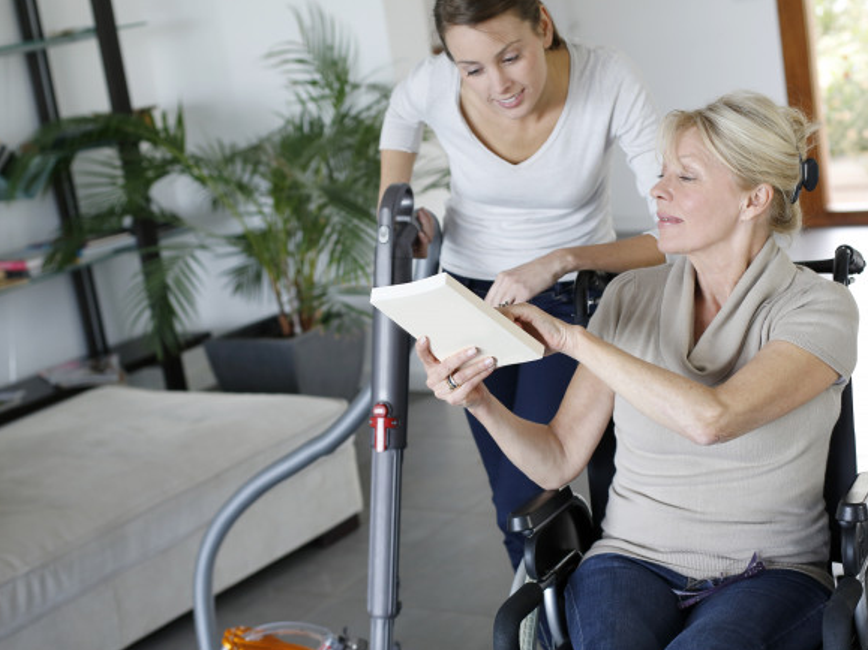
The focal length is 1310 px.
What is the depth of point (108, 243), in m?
4.33
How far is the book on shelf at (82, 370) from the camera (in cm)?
446.1
